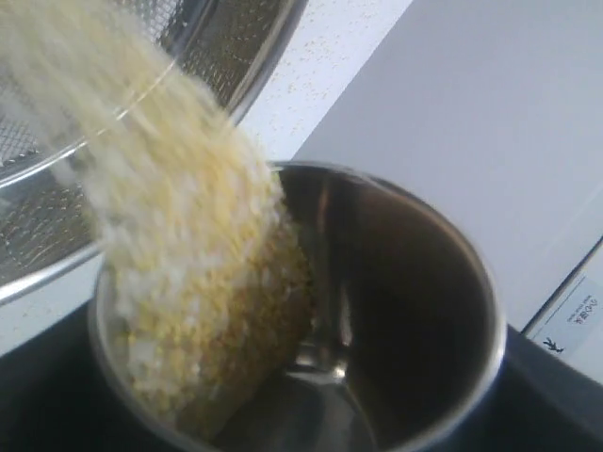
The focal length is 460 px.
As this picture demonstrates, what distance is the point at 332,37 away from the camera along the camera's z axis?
14.09 inches

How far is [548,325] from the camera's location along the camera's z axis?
2.585 ft

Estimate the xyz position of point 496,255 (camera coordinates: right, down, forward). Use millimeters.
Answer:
(342, 86, 816)

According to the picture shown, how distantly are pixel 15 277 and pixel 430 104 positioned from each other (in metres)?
0.826

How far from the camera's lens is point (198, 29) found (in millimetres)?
199

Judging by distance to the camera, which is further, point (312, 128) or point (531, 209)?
point (531, 209)

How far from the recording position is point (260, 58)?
7.49 inches

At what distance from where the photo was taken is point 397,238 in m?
0.106

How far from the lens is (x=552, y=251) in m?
0.797

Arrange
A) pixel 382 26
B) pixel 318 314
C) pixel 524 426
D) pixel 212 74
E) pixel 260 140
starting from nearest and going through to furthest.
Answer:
pixel 524 426 < pixel 318 314 < pixel 212 74 < pixel 260 140 < pixel 382 26

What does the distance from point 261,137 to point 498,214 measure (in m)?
0.600

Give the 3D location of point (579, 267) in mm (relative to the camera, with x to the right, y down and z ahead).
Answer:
(473, 104, 793)

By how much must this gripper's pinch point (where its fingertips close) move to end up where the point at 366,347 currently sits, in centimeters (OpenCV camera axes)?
(1.8, 0.5, 0.1)

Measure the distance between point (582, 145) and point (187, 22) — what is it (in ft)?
2.643

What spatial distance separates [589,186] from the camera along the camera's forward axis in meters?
0.795

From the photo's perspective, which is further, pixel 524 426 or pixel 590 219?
pixel 590 219

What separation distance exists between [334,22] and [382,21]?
95 mm

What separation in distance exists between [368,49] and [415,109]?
460mm

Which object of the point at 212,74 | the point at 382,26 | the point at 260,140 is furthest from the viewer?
the point at 382,26

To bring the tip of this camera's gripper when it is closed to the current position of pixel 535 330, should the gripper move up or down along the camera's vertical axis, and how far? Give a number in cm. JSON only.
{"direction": "down", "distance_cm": 17.7}

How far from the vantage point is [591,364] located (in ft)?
2.504

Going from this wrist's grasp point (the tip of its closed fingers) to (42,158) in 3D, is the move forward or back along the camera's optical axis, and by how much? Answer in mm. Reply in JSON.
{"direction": "forward", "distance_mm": 50}

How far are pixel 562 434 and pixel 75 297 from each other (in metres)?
0.284

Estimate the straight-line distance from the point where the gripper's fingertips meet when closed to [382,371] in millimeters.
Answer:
24

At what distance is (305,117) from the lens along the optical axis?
0.414m

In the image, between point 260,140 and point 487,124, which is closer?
point 260,140

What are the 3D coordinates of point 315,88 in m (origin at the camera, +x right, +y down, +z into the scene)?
(0.013, -0.100, 0.393)
